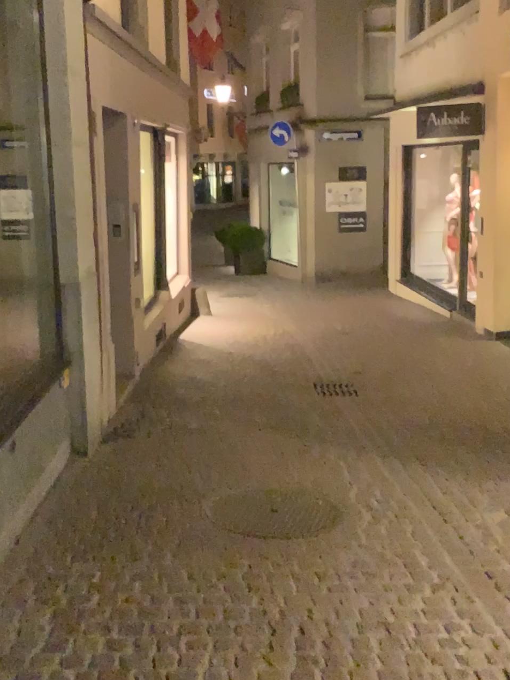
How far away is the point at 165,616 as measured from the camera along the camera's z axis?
3.27 m

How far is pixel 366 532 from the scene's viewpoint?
4146 mm

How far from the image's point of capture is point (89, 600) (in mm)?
3380

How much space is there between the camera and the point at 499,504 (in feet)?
14.7

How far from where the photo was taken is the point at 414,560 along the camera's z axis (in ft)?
12.5

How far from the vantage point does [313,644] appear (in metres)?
3.08

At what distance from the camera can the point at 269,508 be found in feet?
14.5

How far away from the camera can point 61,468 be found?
195 inches

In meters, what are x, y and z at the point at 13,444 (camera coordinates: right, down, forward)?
(-1.14, 0.49, 4.05)

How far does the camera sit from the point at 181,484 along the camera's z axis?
480 cm
